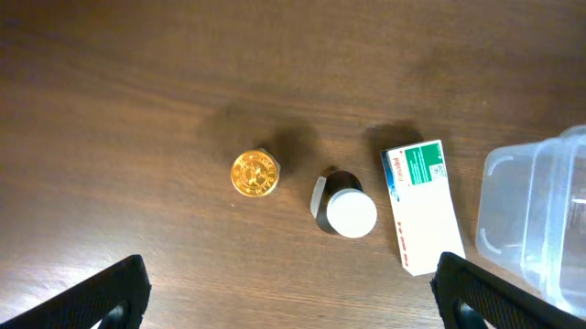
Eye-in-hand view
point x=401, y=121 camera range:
0.30 m
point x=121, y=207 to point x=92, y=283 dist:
0.26 m
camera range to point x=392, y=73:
0.30 m
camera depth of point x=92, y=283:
0.07 m
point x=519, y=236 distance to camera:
0.24 m
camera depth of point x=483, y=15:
0.30 m
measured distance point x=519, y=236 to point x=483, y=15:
0.22 m
